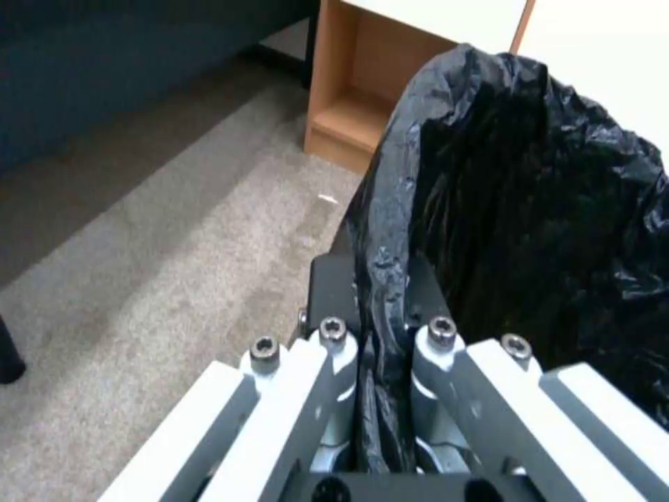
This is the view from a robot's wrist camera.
Looking at this photo, what's the depth of the spot at pixel (14, 208) in metres?
Answer:
about 0.550m
Looking at this photo, what's the depth of the spot at pixel (125, 182) in metres?
Answer:
about 0.644m
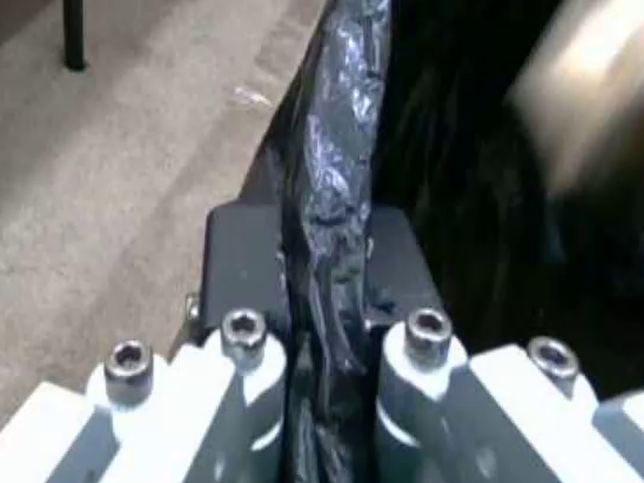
Looking at this photo, what's the depth of the spot at pixel (143, 328) in metres?
Answer:
about 0.505m
Looking at this photo, what's the depth of the spot at pixel (195, 139) in metres?
Answer:
about 0.674m
